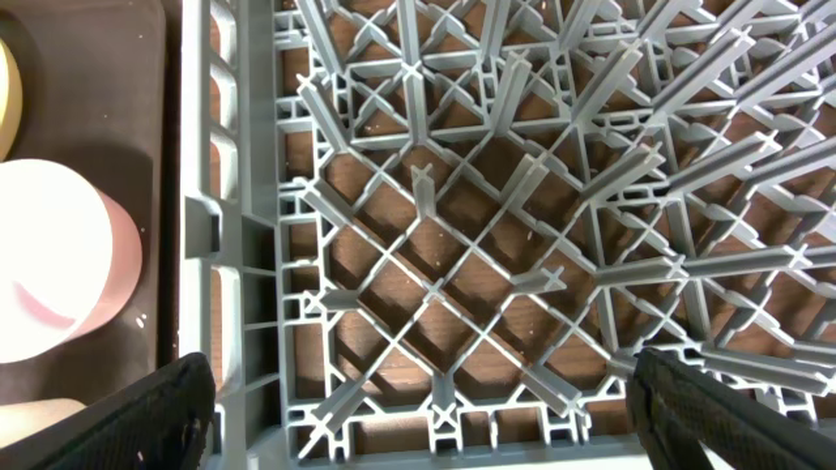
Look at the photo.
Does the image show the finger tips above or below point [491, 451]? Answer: Above
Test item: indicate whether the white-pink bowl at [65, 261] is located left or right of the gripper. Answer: Left
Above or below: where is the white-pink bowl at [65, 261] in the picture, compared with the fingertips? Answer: Above
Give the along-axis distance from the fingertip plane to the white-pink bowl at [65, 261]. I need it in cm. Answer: About 18.1 centimetres
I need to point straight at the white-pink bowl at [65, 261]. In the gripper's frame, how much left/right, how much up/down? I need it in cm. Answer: 24.1 centimetres left, 6.7 centimetres down
